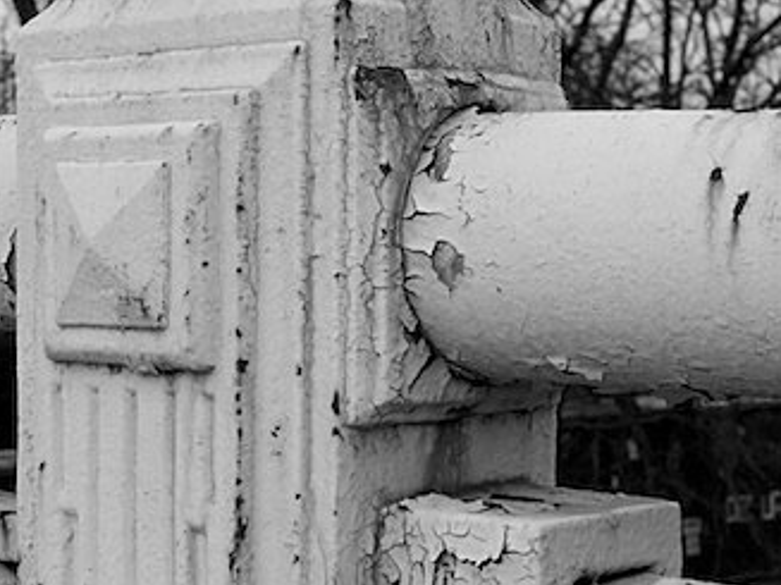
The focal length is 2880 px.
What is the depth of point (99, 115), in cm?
126.0
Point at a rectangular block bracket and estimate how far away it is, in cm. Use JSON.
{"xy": [512, 562], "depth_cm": 115.9}
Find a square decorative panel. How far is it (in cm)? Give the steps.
Position in the image: (132, 244)
Opposite edges: (132, 364), (134, 125)
Apparent span = sqrt((134 - 132)**2 + (364 - 125)**2) = 239 px
Actual span ~ 10.2 cm
Depth = focal length * actual span / apparent span = 2880 * 10.2 / 239 = 122.9 cm
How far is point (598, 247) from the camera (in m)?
1.127
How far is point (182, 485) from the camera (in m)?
1.231
